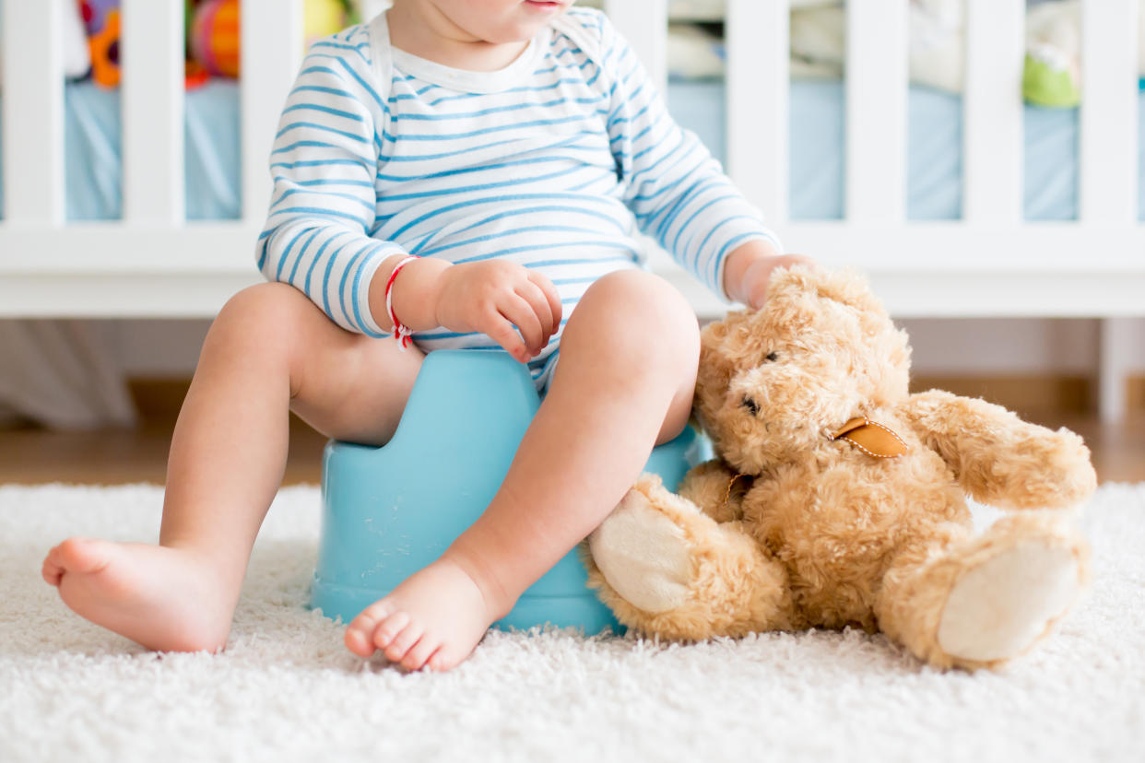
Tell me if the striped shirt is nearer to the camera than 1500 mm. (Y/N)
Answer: Y
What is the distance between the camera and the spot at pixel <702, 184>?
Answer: approx. 992 mm
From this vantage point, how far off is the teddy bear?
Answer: approx. 749 mm
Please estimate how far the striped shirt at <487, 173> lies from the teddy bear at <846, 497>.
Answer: approx. 329 mm
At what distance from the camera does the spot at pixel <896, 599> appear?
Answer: approx. 710 mm
